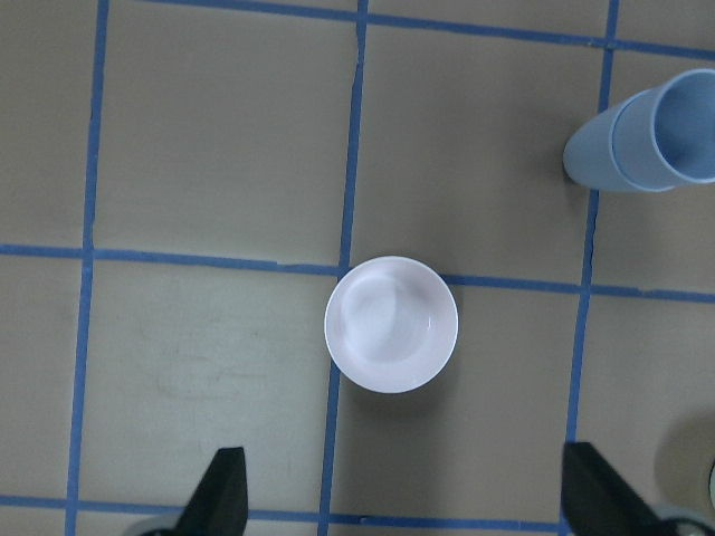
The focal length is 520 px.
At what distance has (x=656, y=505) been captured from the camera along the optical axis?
526mm

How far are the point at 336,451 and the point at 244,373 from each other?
0.118 metres

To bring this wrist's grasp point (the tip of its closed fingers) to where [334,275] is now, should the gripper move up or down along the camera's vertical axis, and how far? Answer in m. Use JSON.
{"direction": "up", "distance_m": 0.053}

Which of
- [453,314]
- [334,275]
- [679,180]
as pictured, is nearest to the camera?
[679,180]

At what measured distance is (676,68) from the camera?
511 mm

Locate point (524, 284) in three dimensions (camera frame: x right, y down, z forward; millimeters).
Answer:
(162, 14, 511)

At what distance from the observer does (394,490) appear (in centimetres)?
51.1

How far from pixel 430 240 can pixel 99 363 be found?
1.104ft

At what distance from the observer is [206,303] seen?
494 mm

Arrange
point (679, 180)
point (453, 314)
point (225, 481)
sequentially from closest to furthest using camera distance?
1. point (225, 481)
2. point (679, 180)
3. point (453, 314)

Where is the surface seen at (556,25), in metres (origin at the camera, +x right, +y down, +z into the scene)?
(0.191, -0.238, 0.502)

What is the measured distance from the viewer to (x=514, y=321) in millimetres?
512

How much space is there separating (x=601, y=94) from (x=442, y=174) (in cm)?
17.6

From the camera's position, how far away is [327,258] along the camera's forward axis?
1.639 feet

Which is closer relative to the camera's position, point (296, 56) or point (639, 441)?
point (296, 56)

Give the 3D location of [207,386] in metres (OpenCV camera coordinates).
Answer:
(-0.147, 0.112, 0.497)

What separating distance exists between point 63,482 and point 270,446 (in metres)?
0.200

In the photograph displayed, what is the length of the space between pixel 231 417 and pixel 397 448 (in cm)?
16.4

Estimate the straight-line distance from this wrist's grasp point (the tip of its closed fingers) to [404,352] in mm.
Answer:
345

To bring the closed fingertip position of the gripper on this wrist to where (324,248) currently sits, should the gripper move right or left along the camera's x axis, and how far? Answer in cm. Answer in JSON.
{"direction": "left", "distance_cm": 4.7}

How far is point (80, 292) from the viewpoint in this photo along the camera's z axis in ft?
1.599

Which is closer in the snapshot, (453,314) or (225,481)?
(225,481)

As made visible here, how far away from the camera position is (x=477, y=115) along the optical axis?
1.647ft

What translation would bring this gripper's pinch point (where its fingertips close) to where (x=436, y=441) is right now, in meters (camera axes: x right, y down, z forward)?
(0.062, 0.112, 0.351)

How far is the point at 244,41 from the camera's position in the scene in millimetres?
487

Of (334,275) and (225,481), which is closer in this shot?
(225,481)

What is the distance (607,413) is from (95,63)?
60.0 centimetres
